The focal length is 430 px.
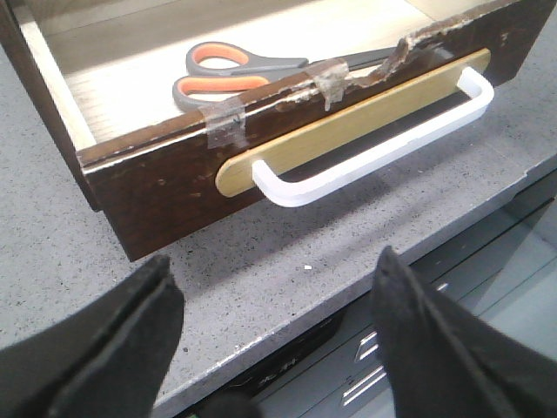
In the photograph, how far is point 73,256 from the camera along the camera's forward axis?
14.22 inches

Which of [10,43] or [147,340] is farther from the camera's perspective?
[10,43]

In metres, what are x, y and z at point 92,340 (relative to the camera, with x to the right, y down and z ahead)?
(-0.032, 0.026, 0.073)

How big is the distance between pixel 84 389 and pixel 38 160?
1.408 feet

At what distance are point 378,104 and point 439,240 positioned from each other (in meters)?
0.197

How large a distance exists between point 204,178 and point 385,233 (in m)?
0.208

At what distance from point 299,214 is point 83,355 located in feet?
1.050

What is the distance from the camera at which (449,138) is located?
0.443 metres

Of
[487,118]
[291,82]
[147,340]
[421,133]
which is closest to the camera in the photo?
[147,340]

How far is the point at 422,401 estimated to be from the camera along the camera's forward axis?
0.086m

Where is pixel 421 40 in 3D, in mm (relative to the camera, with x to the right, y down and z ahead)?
(78, -82, 237)

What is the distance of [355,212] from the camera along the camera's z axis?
387mm

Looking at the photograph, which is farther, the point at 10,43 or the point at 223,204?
the point at 10,43

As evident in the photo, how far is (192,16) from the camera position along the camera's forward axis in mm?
383

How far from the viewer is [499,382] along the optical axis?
0.213 ft

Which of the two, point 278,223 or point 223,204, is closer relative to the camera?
point 223,204

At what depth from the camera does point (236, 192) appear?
23.1 cm

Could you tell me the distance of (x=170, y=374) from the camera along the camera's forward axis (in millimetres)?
299

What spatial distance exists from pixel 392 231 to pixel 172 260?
189mm

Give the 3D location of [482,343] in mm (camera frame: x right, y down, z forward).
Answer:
(35, 26, 73)

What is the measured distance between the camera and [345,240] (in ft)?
1.206

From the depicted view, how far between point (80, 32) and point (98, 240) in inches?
6.98

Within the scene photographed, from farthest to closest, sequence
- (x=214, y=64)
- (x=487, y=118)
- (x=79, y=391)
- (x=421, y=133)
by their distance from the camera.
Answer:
1. (x=487, y=118)
2. (x=214, y=64)
3. (x=421, y=133)
4. (x=79, y=391)
